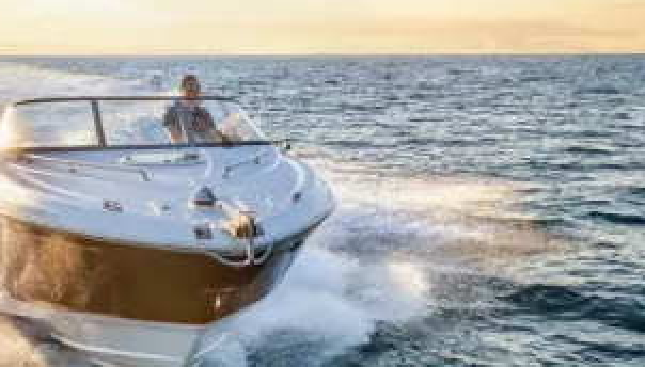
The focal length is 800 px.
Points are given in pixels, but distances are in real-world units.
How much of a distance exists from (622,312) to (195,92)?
22.7 ft

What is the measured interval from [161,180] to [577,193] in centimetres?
1332

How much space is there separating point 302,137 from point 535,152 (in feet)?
33.5

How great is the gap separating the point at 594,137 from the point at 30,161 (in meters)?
26.8

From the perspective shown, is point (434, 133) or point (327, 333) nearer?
point (327, 333)

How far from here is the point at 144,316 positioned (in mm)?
8594

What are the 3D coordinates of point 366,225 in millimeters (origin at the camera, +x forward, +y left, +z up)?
(16416, -929, -847)

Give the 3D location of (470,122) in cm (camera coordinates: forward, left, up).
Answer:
(3975, -757, 309)

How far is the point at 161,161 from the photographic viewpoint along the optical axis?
10.3 metres

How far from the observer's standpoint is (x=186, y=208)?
8780mm

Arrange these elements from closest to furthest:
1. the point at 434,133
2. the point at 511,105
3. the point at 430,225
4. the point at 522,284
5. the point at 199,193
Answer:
the point at 199,193, the point at 522,284, the point at 430,225, the point at 434,133, the point at 511,105

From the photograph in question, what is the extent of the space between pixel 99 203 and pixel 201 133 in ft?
9.46

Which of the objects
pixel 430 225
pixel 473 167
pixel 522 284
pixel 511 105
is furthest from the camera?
pixel 511 105

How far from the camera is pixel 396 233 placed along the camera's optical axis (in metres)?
15.7

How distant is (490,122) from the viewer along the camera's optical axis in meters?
39.9

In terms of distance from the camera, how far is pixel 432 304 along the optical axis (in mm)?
11537

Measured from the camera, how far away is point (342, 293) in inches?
471

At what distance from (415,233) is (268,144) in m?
4.84

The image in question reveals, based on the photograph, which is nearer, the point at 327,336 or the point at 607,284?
the point at 327,336

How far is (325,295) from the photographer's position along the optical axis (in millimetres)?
11785

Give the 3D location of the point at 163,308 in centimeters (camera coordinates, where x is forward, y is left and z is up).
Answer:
(847, 159, -126)

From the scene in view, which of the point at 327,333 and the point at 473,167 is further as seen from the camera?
the point at 473,167

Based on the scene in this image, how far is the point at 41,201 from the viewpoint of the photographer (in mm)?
9142
